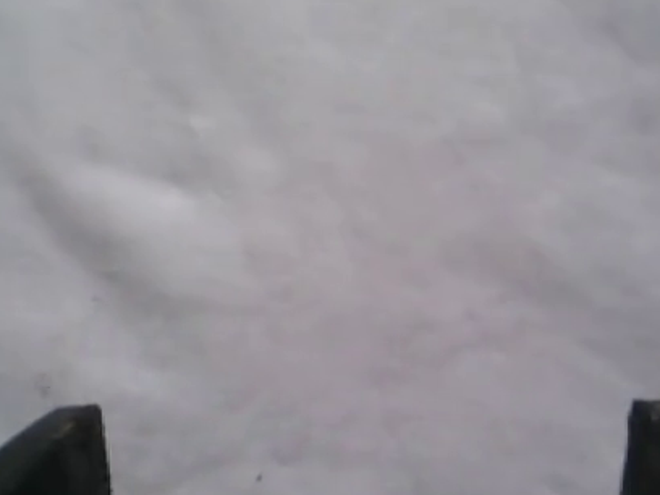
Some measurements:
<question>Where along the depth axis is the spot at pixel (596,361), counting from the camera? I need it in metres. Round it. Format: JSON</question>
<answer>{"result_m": 0.16}</answer>
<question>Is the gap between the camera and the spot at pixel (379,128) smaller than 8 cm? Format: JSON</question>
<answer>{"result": false}</answer>
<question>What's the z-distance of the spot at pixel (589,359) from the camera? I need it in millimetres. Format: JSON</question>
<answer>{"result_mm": 155}</answer>
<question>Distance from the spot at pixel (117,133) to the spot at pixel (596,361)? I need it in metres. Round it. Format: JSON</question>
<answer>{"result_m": 0.10}</answer>
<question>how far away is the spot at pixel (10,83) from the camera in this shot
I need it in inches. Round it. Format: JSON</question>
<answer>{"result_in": 6}</answer>
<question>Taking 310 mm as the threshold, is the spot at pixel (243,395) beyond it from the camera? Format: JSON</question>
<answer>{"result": false}</answer>
